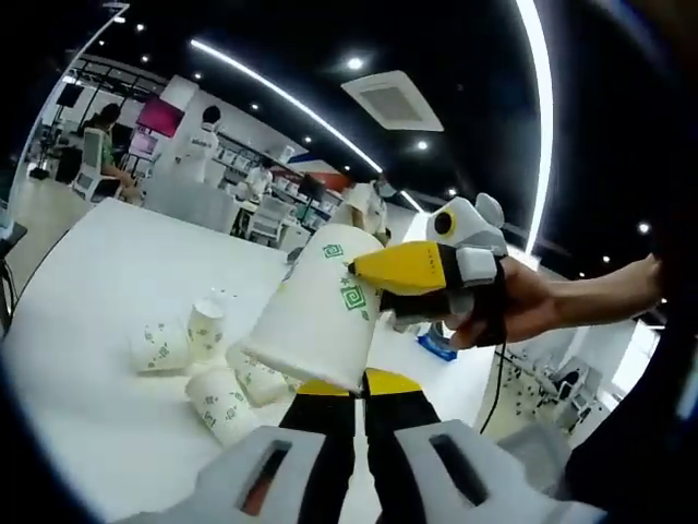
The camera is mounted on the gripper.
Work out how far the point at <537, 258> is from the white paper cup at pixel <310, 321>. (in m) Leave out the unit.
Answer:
6.06
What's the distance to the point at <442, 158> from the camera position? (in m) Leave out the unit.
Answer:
3.44
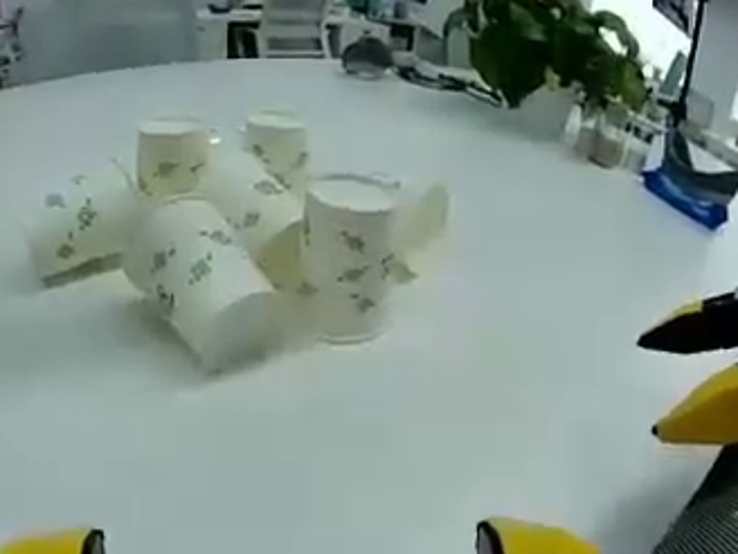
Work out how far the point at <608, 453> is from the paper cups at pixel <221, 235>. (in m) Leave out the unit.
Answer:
0.26
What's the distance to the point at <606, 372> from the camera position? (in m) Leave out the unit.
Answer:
0.31
